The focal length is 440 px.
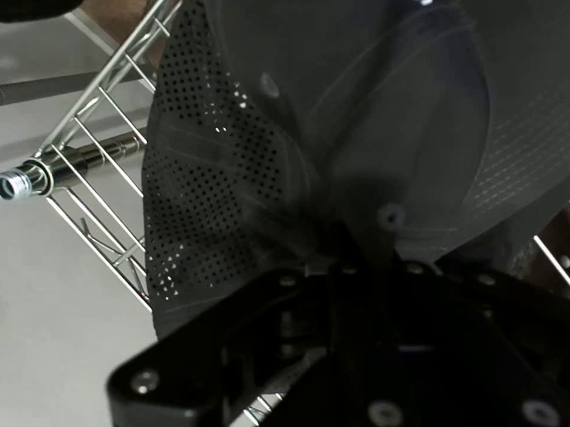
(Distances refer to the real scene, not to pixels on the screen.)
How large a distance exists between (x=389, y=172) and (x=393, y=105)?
0.02 meters

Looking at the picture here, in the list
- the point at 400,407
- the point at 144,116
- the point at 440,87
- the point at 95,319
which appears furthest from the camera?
the point at 144,116

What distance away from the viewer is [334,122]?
13.7 centimetres

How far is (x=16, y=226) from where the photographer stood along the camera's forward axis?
664mm

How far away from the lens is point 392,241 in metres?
0.14

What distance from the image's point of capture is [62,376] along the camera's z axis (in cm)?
55.8

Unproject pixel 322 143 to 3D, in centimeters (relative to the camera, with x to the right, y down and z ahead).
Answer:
(1.2, -2.2, 14.0)

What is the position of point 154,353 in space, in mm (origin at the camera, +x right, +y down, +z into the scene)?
(-28, 30, 92)

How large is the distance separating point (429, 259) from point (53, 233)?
694 millimetres

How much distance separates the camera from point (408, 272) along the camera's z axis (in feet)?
0.41

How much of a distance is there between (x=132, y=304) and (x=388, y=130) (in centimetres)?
65.5

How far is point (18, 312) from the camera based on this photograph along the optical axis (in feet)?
1.89

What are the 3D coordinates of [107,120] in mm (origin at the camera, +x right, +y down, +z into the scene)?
(-409, -216, 1002)

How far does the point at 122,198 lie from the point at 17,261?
258 millimetres

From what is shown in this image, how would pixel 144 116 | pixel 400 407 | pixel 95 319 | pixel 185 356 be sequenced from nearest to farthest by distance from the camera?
pixel 400 407 < pixel 185 356 < pixel 95 319 < pixel 144 116

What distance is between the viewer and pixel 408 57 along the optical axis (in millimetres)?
128

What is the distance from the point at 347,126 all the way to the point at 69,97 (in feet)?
3.27

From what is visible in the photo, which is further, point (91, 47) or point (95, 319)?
point (91, 47)

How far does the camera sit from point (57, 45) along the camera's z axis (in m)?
1.09

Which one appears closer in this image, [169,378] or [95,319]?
[169,378]

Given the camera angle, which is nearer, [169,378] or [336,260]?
[169,378]

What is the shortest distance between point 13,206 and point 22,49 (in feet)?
1.63

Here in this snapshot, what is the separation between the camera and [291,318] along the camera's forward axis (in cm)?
11.9
